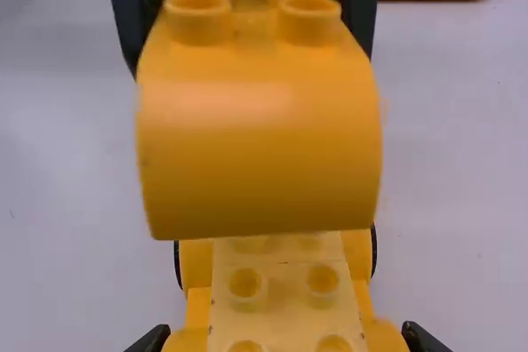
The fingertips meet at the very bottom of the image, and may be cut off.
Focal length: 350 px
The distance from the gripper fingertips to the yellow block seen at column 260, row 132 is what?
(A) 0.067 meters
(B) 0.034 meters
A

